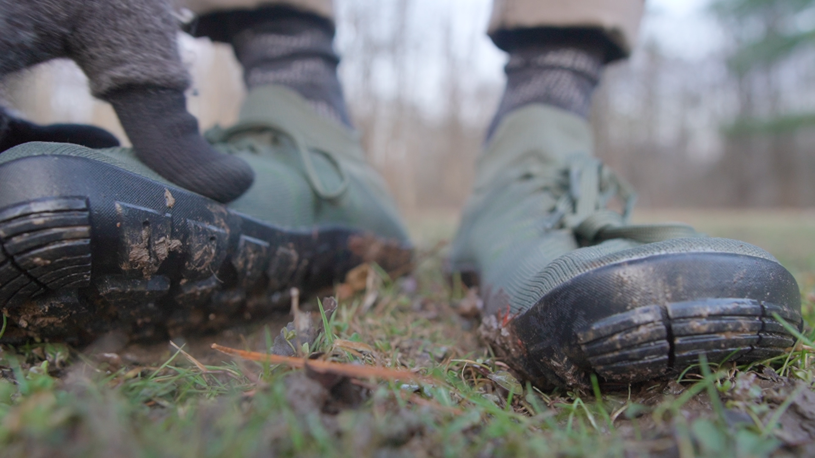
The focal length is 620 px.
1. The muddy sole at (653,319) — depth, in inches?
Seen from the camera, the muddy sole at (653,319) lies at a depth of 8.2 inches.
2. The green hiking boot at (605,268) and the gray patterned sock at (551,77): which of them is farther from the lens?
For the green hiking boot at (605,268) versus the gray patterned sock at (551,77), the deeper object is the gray patterned sock.
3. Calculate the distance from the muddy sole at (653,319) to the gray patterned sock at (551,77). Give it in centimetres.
Straight-line distance, the muddy sole at (653,319) to the gray patterned sock at (551,77): 24.6 centimetres.
